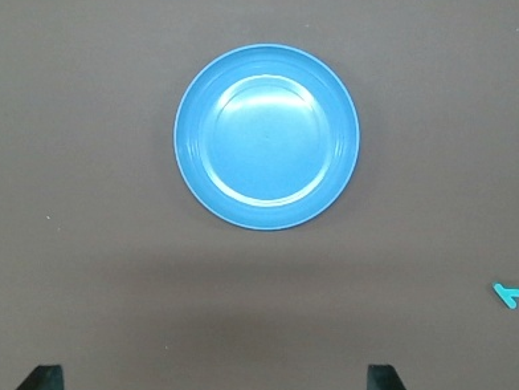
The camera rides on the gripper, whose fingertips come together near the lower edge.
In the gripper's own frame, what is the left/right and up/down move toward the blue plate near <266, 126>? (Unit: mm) 29 to the right; 87 up
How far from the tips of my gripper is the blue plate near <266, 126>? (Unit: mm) 417
